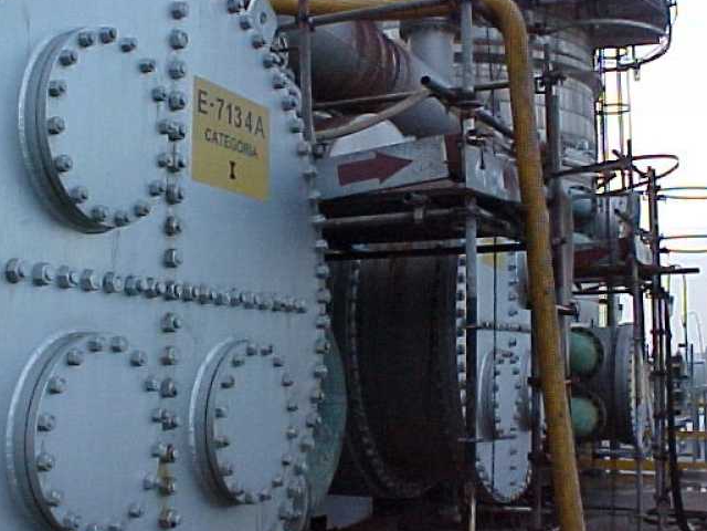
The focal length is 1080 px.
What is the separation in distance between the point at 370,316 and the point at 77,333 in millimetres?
3198

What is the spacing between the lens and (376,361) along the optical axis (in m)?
6.02

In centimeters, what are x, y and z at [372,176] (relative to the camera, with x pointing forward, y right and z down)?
(460, 8, -38)

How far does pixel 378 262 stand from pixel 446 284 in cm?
48

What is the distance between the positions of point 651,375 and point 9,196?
318 inches

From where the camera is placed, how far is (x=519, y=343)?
22.3ft

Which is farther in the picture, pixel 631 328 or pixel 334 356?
pixel 631 328

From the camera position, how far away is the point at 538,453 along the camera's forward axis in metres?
4.88

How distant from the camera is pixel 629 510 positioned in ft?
31.9

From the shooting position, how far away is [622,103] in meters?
15.9

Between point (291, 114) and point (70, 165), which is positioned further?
point (291, 114)

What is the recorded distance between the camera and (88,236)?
3.09 meters

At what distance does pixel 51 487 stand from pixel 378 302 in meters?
3.44

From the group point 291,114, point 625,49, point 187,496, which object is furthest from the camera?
point 625,49

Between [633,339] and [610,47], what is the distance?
6.81m

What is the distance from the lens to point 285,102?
4249mm

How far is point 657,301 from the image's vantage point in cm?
935

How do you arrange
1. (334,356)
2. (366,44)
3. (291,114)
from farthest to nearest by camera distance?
(366,44)
(334,356)
(291,114)

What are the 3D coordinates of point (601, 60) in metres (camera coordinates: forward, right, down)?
(15.76, 3.61, -2.98)

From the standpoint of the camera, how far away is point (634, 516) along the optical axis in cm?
941

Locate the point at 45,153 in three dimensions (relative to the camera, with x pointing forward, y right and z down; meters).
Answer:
(2.86, -0.82, -0.30)

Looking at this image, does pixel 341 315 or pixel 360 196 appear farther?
pixel 341 315

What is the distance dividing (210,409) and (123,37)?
1216 millimetres
